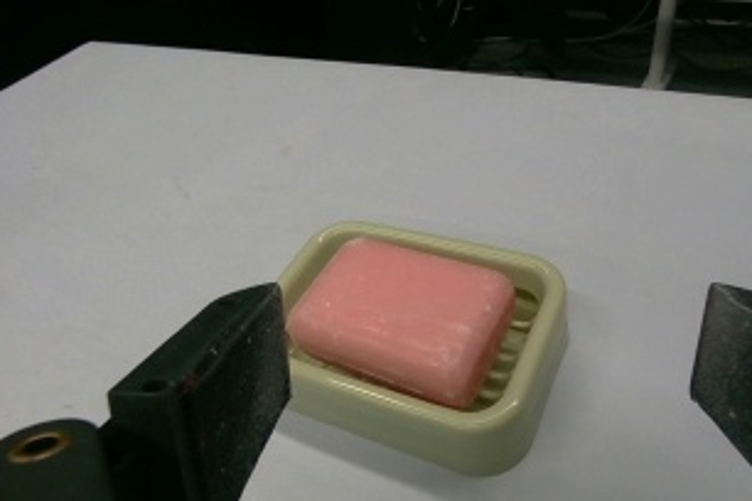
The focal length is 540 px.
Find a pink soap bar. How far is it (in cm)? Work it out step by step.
Pixel: (401, 313)
Edges: (310, 285), (498, 348)
Apparent size = √((498 − 310)² + (348 − 285)²) = 198 px
True size ≈ 7.8 cm
Depth = focal length × true size / apparent size = 540 × 7.8 / 198 = 21.3 cm
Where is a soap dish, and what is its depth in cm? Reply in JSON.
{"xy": [475, 438], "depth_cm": 17.9}
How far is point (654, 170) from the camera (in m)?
0.295
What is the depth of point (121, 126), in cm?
42.7
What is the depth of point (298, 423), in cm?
22.3
